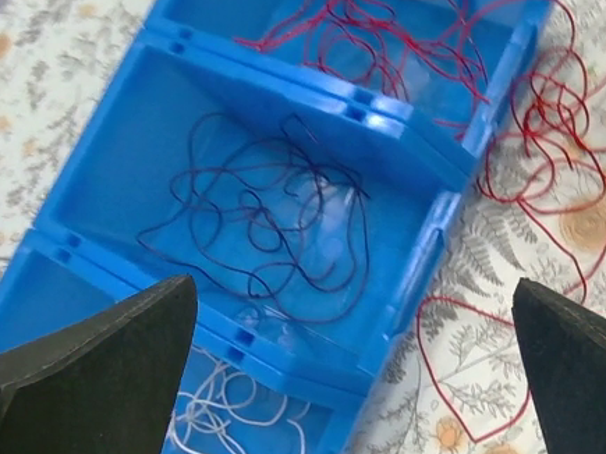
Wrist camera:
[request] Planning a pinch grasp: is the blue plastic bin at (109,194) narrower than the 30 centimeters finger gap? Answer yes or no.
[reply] yes
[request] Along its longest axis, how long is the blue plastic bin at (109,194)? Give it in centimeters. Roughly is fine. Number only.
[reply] 25
